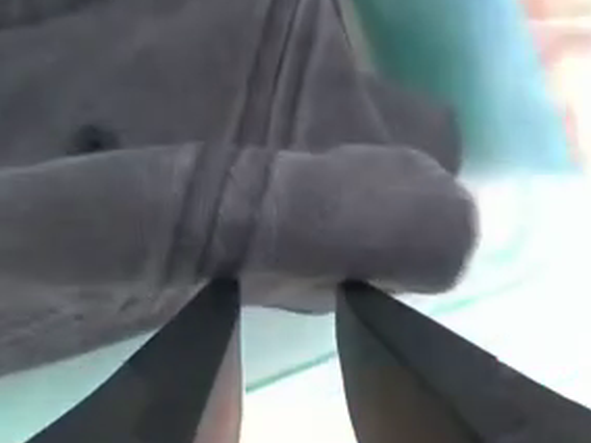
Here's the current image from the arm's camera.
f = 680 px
farthest of the spot at pixel (x=209, y=414) and the spot at pixel (x=498, y=327):
spot at pixel (x=498, y=327)
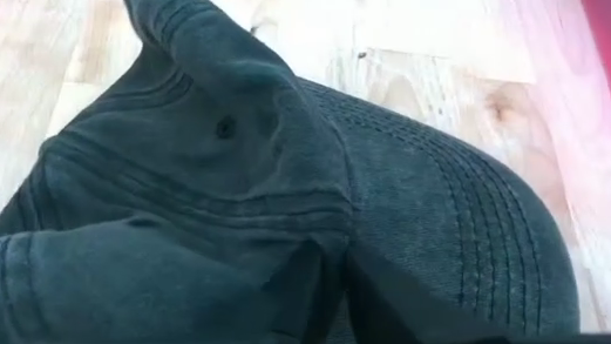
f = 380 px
farthest of the spot at pixel (x=59, y=216) and the spot at pixel (x=86, y=60):
spot at pixel (x=86, y=60)
